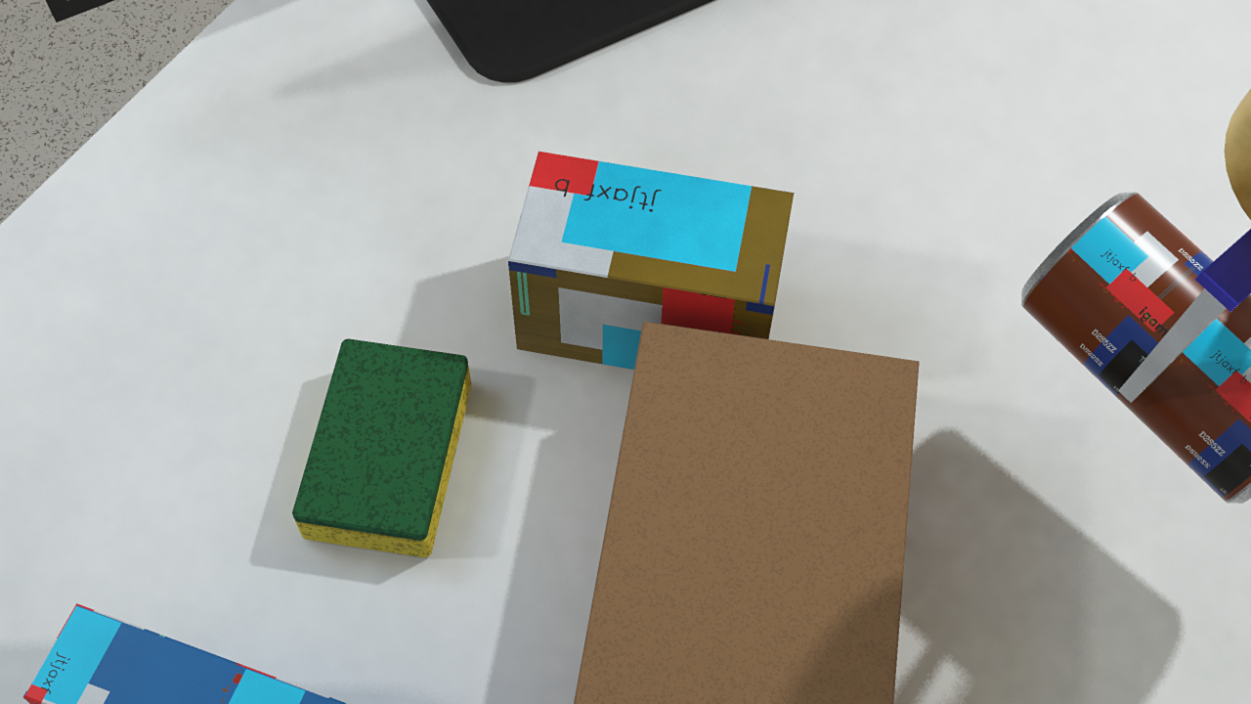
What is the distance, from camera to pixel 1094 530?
71.2 cm

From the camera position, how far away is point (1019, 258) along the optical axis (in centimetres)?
78.7

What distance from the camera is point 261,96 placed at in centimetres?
83.5

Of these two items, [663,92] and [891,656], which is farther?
[663,92]

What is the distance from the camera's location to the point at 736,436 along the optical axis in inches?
25.89

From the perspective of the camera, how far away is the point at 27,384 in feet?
2.440

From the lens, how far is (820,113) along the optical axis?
83.3 cm

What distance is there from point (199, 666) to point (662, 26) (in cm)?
45.7

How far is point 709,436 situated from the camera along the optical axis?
65.7 cm

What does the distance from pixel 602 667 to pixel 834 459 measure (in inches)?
5.32

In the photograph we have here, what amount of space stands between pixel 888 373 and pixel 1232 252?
20.5 cm

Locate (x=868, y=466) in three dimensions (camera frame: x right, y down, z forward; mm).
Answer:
(104, 49, 651)

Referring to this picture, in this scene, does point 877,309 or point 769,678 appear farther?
point 877,309

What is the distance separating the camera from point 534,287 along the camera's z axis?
0.703 metres

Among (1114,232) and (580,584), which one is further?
(580,584)

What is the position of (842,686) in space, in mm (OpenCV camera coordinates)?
(86, 132, 603)

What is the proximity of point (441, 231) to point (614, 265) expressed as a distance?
0.142 meters
